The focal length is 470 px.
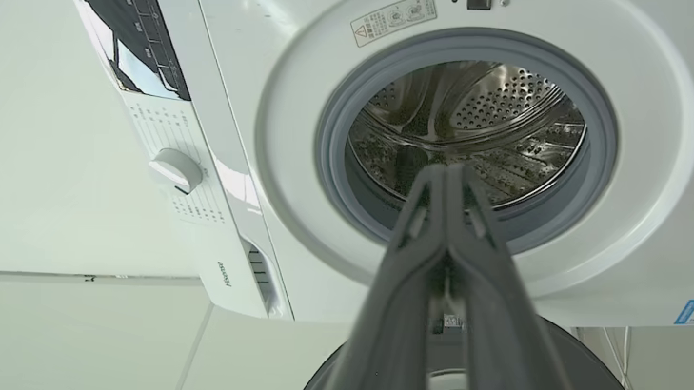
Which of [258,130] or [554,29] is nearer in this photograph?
[554,29]

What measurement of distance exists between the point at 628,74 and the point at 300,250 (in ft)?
1.466

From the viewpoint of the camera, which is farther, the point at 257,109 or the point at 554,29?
the point at 257,109

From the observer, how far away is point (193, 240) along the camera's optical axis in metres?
0.681

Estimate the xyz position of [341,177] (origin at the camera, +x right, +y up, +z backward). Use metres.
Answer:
(-0.006, 0.021, -0.567)

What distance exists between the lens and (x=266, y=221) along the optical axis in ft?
2.025

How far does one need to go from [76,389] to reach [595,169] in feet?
4.610

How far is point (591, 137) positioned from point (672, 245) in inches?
8.36

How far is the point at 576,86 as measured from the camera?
17.02 inches

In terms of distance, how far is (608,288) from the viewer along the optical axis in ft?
2.044

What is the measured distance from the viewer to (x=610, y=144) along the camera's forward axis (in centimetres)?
47.3

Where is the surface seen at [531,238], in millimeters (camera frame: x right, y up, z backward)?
(243, -59, -602)

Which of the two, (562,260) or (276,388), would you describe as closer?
(562,260)

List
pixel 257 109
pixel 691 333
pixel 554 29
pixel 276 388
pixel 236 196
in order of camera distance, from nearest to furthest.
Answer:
1. pixel 554 29
2. pixel 257 109
3. pixel 236 196
4. pixel 691 333
5. pixel 276 388

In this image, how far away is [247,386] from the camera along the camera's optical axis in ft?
4.108

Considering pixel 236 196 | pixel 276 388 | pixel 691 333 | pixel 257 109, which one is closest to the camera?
pixel 257 109

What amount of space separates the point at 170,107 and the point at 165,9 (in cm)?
11.3

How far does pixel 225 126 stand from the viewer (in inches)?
20.57

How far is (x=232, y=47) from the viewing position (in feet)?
1.483

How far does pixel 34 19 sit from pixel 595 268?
4.071 feet

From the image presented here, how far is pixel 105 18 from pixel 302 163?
0.230 meters

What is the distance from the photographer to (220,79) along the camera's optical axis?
1.579 ft

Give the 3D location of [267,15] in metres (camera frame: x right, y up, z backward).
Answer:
(-0.070, 0.158, -0.421)
